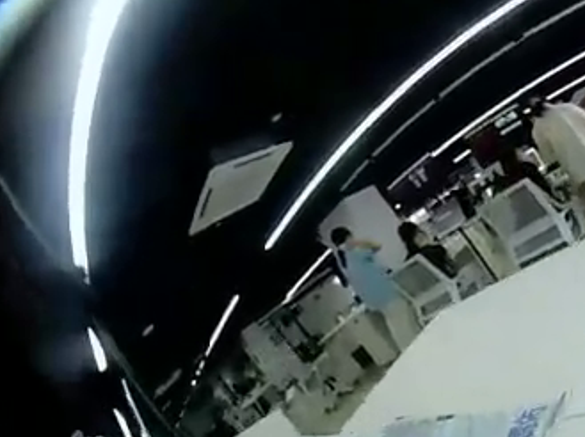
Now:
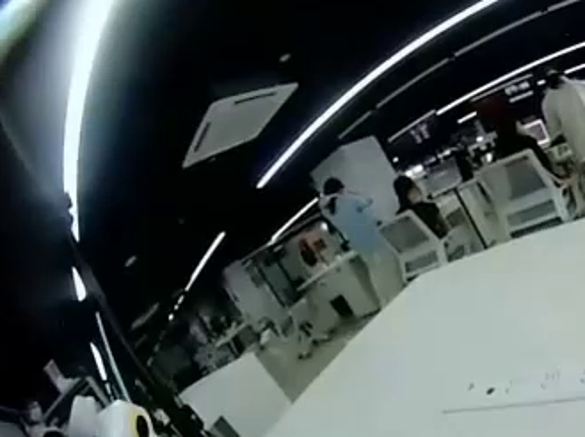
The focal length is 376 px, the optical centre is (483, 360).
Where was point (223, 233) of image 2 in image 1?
[237, 296]
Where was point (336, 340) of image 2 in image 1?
[361, 389]
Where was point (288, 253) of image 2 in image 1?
[304, 310]
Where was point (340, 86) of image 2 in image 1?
[334, 139]
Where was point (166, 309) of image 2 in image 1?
[188, 375]
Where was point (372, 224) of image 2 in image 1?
[383, 273]
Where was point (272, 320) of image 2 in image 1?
[296, 377]
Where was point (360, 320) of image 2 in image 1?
[381, 368]
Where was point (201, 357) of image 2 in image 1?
[228, 419]
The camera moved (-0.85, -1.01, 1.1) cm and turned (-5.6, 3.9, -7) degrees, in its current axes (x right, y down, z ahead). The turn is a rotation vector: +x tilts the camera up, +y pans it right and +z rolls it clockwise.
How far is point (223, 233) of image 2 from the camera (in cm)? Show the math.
In image 1: (237, 296)
Lens distortion: too large to triangulate
Depth by eye ≈ 421.7 cm
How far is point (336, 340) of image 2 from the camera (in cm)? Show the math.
In image 1: (361, 389)
Lens distortion: too large to triangulate
Depth by eye ≈ 401.1 cm
